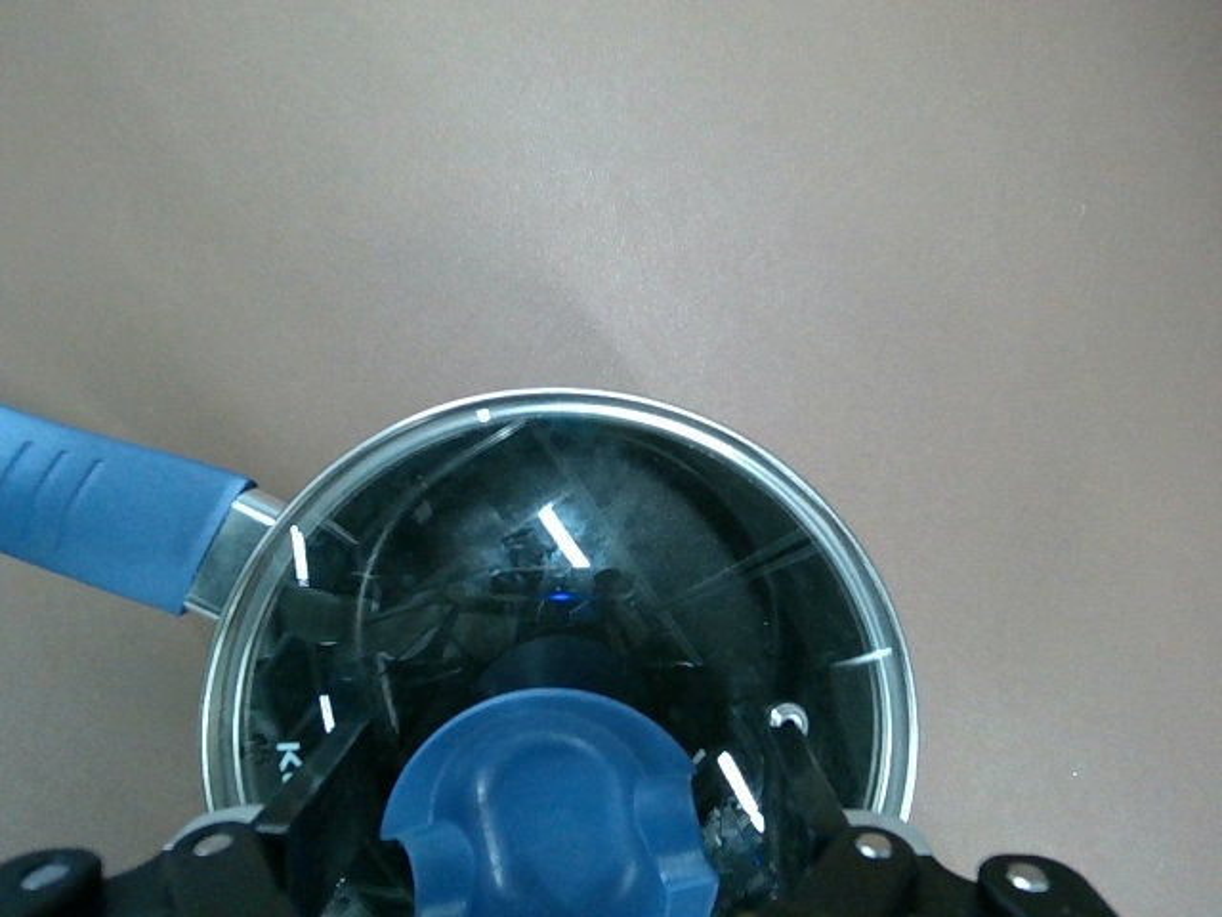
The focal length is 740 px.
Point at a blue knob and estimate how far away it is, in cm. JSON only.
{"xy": [545, 812], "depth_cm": 13.2}
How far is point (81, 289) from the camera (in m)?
0.250
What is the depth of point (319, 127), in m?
0.249
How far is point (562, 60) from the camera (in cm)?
25.0
